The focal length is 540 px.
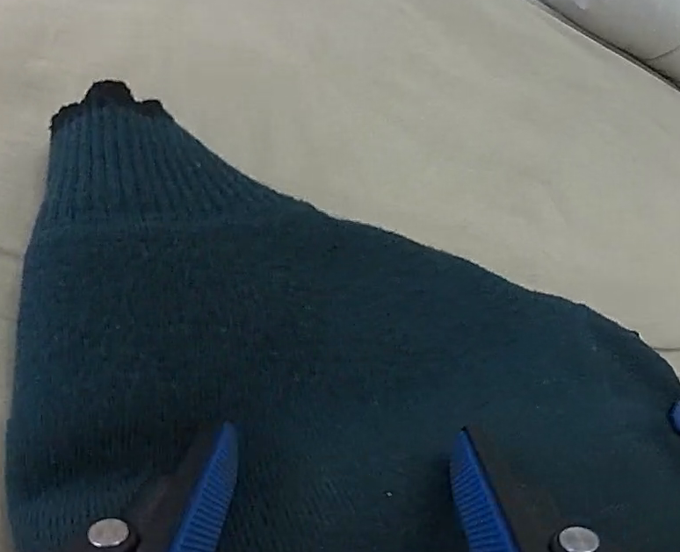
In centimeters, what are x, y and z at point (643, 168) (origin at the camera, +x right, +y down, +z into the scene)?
(25.7, -9.2, 39.9)

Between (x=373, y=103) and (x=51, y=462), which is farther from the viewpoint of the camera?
(x=373, y=103)

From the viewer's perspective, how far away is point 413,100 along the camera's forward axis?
0.277 meters

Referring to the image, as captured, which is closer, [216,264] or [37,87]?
[216,264]

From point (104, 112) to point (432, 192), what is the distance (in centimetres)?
14.5

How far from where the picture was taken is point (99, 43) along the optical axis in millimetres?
193

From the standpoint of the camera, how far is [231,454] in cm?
10.9

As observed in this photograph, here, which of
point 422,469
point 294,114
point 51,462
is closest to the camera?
point 51,462

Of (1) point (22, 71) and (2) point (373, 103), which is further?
(2) point (373, 103)

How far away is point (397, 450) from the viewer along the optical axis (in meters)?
0.134

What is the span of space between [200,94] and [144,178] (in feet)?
0.253

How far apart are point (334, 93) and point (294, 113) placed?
3.3 centimetres

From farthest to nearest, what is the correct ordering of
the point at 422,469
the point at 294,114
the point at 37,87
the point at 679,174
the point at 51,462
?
the point at 679,174, the point at 294,114, the point at 37,87, the point at 422,469, the point at 51,462

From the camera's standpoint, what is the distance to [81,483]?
0.322ft

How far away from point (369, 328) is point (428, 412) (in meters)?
0.029

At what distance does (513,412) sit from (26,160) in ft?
0.575

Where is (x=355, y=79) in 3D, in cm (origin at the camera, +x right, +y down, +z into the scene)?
(0.8, -10.0, 26.2)

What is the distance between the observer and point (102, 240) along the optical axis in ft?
0.417

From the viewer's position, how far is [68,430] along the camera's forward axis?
101mm

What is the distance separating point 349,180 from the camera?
8.54 inches

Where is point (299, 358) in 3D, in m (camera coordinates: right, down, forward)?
(-0.010, 0.021, 0.137)

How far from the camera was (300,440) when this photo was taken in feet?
0.413

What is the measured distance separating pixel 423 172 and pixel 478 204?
0.032 m
